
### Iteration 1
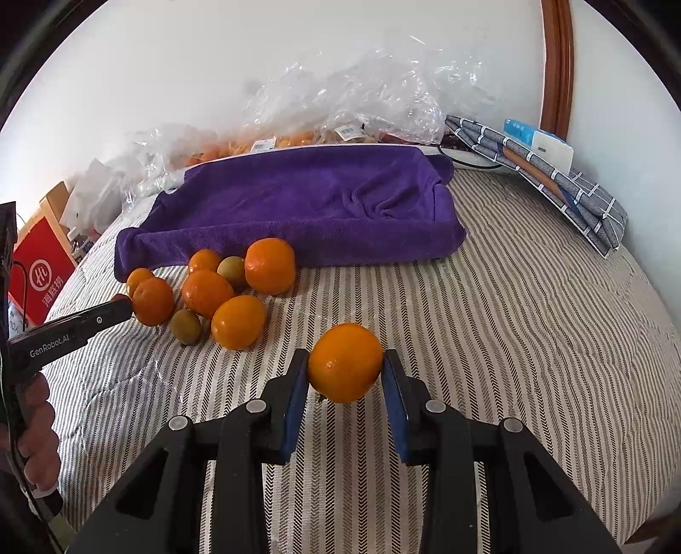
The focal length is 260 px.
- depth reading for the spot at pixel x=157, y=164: 0.338 meters
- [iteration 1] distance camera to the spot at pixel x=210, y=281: 0.164 meters
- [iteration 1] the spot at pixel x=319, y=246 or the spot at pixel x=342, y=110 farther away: The spot at pixel x=342, y=110

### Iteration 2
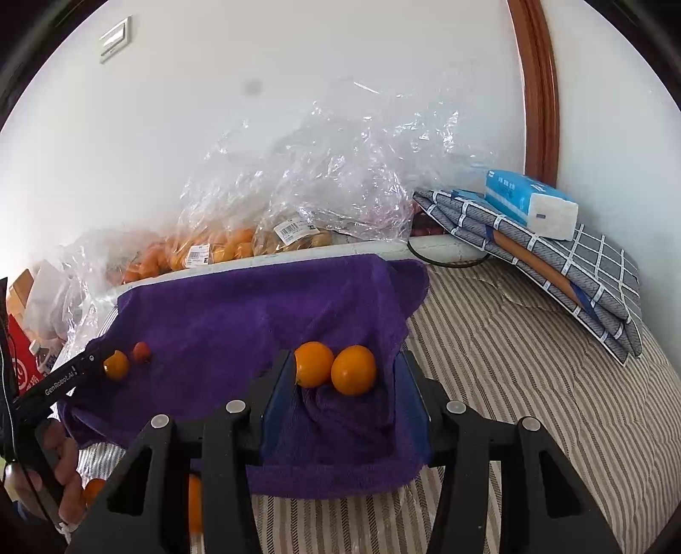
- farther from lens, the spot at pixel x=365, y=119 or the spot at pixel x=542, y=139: The spot at pixel x=542, y=139

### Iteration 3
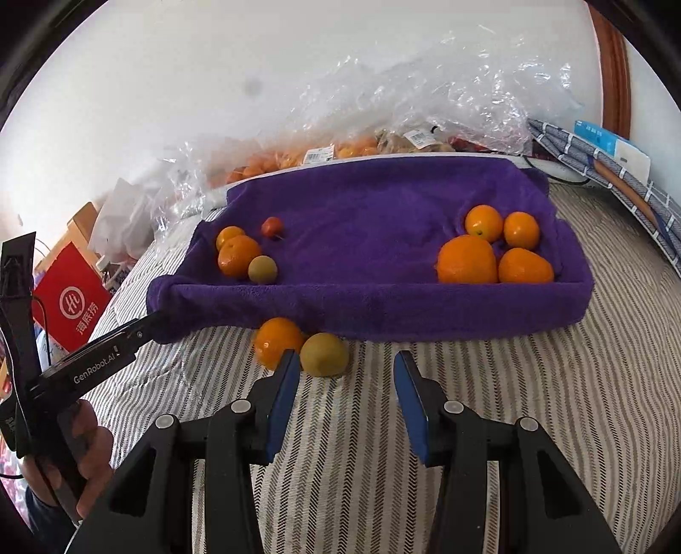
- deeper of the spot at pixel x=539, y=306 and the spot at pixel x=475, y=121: The spot at pixel x=475, y=121
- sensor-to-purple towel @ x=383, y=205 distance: 0.258 meters
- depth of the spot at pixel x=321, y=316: 0.158 meters
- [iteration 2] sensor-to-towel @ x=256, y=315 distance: 0.255 meters
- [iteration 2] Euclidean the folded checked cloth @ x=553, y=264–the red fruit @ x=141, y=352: 0.423 meters
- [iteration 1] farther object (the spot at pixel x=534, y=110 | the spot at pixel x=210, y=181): The spot at pixel x=534, y=110
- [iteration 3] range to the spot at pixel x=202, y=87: 0.349 meters
